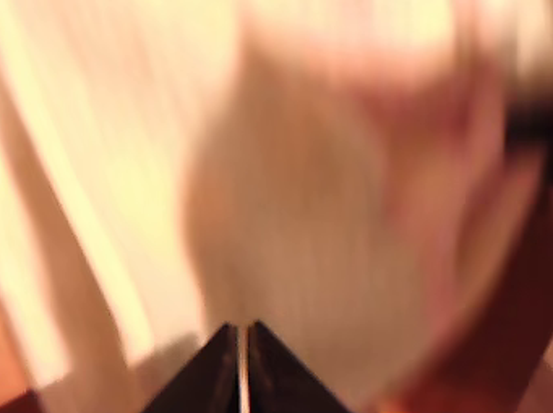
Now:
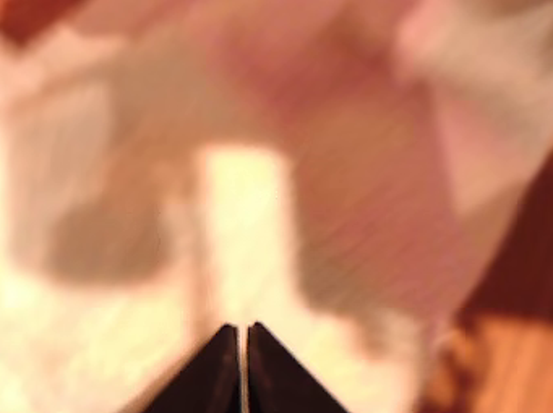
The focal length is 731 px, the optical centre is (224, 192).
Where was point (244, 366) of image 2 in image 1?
on the gripper
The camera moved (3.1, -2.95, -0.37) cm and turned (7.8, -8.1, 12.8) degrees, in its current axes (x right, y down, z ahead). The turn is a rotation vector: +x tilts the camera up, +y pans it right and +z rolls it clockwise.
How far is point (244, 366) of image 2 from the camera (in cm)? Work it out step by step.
Same point in image 1: it moves with the camera, so can't triangulate
Depth by eye ≈ 11.8 cm
